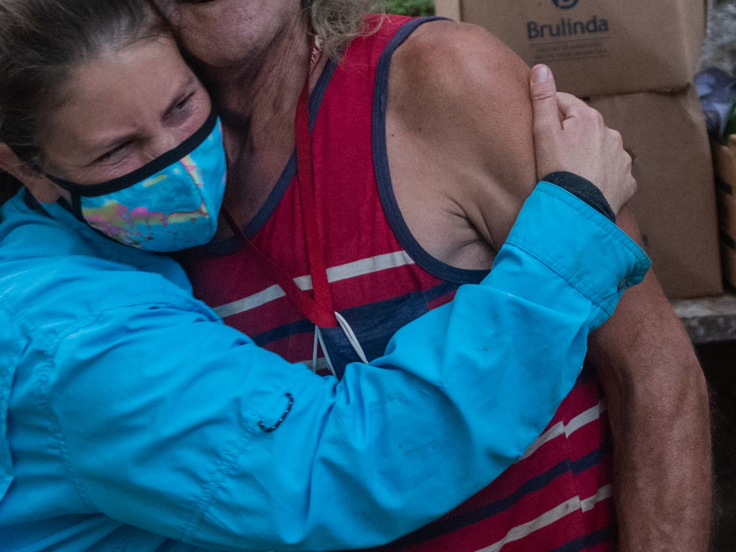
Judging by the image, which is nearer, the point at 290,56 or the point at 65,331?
the point at 65,331

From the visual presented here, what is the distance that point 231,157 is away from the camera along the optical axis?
2.23 m

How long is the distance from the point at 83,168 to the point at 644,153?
150cm

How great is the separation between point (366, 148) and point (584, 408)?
511 millimetres

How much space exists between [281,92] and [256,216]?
7.8 inches

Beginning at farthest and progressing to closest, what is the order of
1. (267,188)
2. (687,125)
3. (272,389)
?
(687,125) > (267,188) > (272,389)

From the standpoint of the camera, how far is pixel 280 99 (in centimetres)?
221

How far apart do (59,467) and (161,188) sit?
15.7 inches

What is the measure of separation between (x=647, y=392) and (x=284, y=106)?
2.29 feet

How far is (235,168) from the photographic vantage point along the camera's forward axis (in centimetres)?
222

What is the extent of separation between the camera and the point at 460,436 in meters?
1.78

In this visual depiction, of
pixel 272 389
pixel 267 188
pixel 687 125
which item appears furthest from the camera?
pixel 687 125

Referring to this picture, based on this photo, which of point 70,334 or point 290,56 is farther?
point 290,56

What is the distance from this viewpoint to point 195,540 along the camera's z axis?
1.86m

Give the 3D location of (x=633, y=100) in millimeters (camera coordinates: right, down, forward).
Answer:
(577, -380, 3074)

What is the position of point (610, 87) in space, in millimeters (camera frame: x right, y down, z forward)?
(522, -405, 3055)

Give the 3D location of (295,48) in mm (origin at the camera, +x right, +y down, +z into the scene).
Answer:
(-108, -349, 2234)

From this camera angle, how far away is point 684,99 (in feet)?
10.1

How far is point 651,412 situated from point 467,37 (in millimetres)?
628

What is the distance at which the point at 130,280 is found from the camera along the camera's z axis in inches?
75.6

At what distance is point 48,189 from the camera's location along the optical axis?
2079 mm

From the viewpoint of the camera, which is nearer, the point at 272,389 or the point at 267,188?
the point at 272,389

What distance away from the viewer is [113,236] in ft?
6.73
